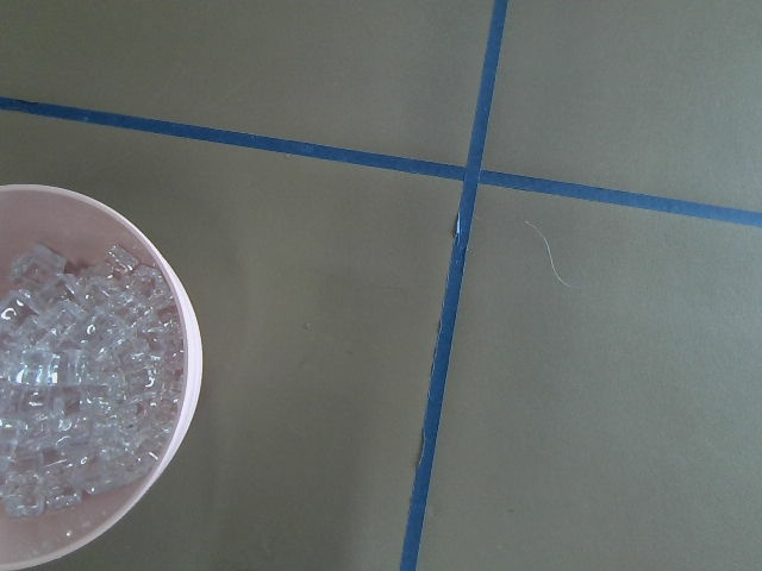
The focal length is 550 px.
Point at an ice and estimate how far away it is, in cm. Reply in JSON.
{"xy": [93, 356], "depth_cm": 33.9}
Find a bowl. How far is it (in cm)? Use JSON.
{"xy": [77, 226], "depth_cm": 33.6}
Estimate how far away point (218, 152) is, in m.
0.403
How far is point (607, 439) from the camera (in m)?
0.365
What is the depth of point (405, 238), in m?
0.389
